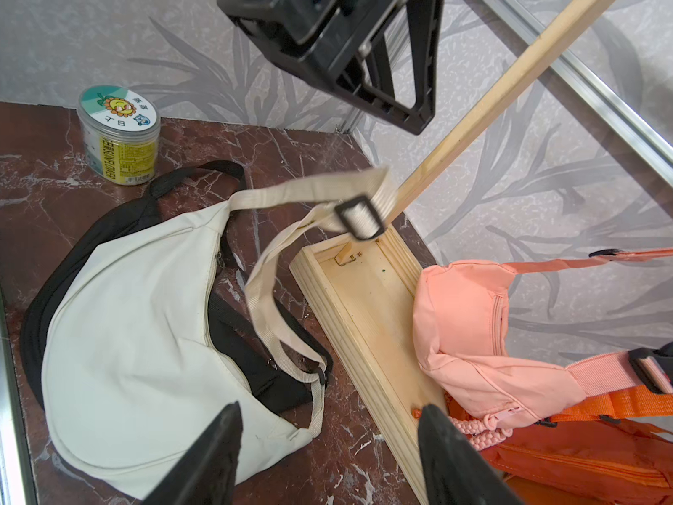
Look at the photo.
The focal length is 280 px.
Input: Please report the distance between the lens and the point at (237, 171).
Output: 48.7 centimeters
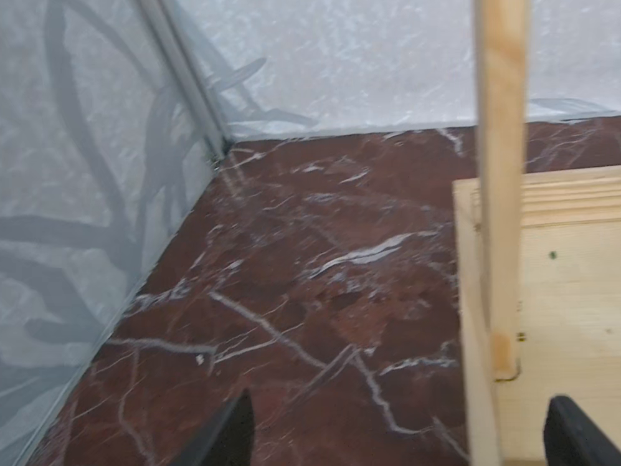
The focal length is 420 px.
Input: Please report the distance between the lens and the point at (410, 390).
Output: 29.5 centimeters
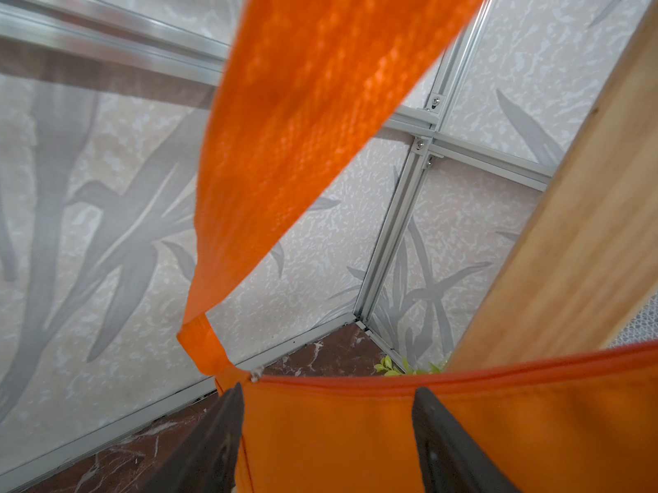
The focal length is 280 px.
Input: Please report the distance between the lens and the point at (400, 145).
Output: 47.6 centimeters
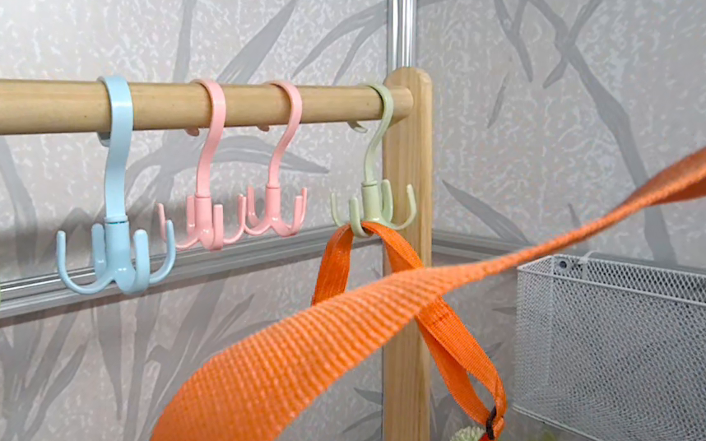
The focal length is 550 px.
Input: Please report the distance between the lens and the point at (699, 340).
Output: 72.9 centimeters
